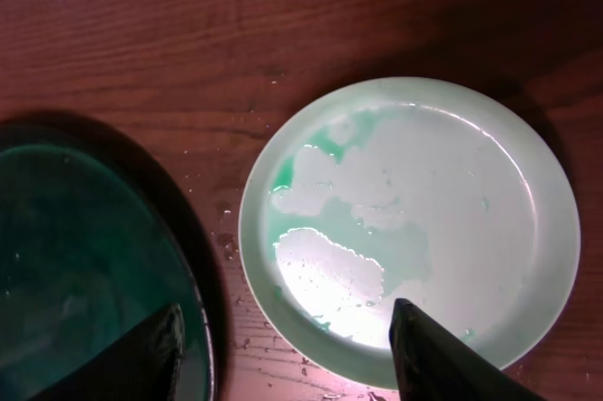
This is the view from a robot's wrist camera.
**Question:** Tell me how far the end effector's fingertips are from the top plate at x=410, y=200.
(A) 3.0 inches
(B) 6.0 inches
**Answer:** B

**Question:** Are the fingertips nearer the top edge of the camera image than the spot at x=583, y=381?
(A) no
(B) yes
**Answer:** B

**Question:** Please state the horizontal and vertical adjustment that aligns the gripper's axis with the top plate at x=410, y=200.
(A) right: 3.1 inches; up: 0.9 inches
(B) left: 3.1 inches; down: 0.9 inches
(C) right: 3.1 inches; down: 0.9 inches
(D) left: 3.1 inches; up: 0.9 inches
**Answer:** C

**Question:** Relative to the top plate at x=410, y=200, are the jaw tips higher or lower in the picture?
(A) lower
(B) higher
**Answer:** A

